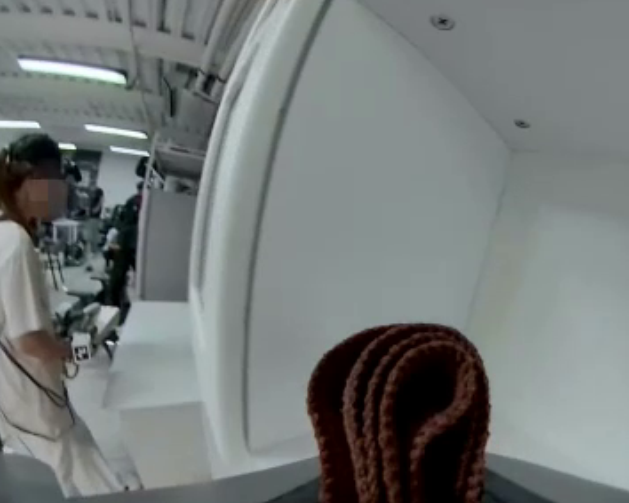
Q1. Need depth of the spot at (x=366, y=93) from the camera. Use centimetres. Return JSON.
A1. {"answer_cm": 17.4}

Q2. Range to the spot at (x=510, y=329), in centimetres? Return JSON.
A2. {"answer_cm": 21.8}

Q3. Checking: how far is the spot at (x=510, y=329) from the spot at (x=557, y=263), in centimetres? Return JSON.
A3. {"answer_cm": 8.5}

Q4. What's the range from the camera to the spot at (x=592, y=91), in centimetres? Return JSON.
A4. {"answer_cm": 12.4}

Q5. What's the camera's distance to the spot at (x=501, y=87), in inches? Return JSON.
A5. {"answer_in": 7.2}

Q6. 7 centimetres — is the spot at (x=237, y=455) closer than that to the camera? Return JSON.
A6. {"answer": false}

